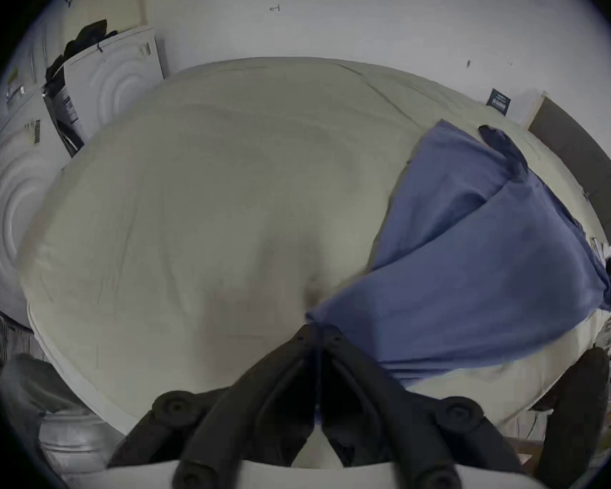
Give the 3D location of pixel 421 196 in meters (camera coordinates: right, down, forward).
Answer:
(0.109, -0.046, 0.167)

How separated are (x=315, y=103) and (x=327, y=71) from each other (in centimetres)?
28.4

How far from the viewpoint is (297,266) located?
13.6cm

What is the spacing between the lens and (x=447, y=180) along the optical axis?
0.575 feet

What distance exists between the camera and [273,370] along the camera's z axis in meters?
0.068

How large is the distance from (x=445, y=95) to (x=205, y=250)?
77.5 centimetres

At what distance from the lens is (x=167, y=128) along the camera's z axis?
0.249m

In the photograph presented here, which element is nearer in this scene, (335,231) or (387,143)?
(335,231)

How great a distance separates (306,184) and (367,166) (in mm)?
67

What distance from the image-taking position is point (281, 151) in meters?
0.197

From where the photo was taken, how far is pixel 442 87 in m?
0.543

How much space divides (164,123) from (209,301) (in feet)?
1.125

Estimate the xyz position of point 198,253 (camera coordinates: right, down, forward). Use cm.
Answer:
(-8.1, 0.7, 14.0)

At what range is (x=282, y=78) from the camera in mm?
359

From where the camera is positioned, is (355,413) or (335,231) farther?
(335,231)

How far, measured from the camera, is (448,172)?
0.602 feet

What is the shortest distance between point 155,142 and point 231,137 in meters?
0.142

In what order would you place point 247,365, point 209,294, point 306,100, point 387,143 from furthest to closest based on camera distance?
point 306,100 → point 387,143 → point 209,294 → point 247,365

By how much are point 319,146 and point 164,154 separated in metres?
0.201

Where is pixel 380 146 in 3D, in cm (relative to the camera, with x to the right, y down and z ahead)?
(8.5, -11.4, 20.7)

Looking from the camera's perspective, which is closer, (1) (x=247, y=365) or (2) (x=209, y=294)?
(1) (x=247, y=365)

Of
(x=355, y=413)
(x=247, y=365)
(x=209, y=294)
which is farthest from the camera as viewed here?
(x=209, y=294)

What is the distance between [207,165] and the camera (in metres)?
0.190
